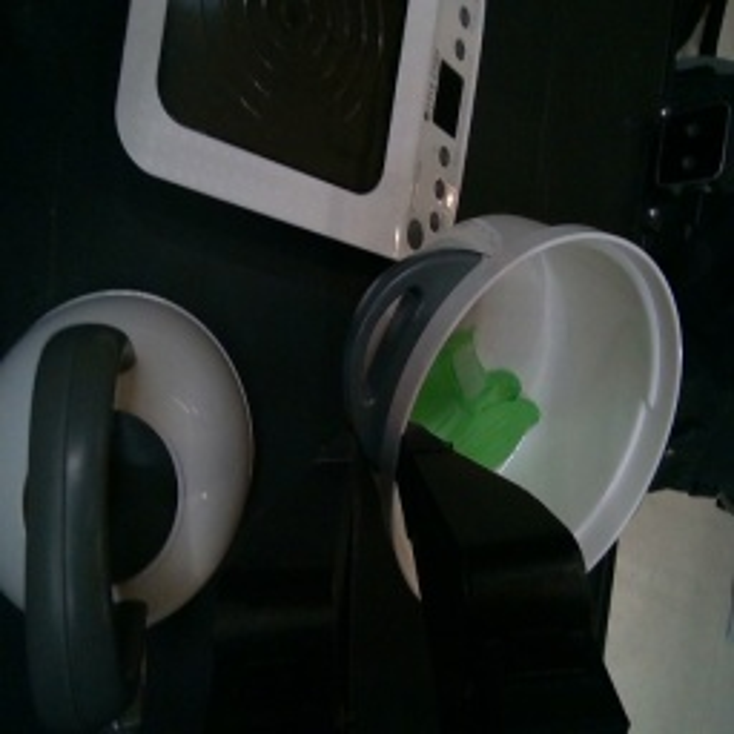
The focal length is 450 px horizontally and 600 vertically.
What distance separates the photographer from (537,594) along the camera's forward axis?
2.80 inches

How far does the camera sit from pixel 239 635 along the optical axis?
0.07 meters
